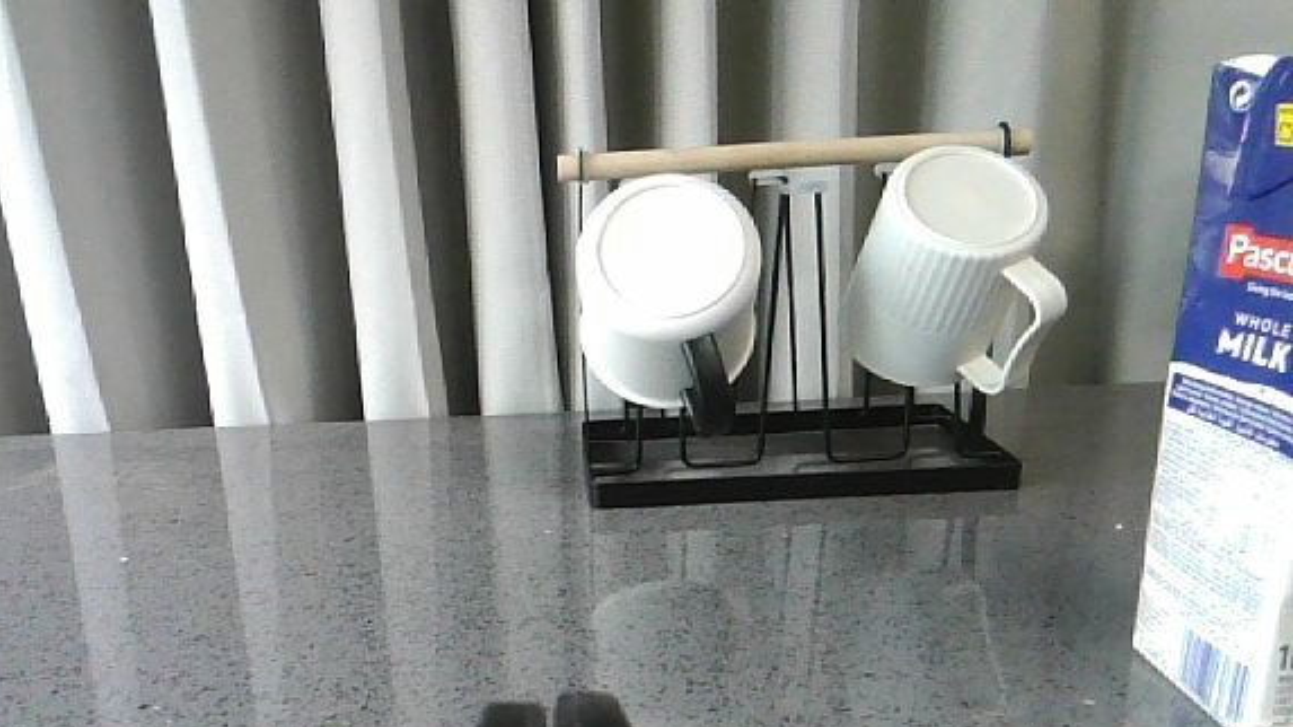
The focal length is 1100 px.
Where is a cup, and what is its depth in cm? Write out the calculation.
Pixel: (960, 224)
Edge pixels: (921, 387), (1008, 162)
Size in the image = √((1008 − 921)² + (387 − 162)²) = 241 px
Real size ≈ 11.4 cm
Distance from the camera = focal length × real size / size in the image = 1100 × 11.4 / 241 = 52.0 cm
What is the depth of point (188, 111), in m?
0.698
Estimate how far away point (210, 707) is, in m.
0.398
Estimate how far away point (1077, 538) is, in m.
0.505
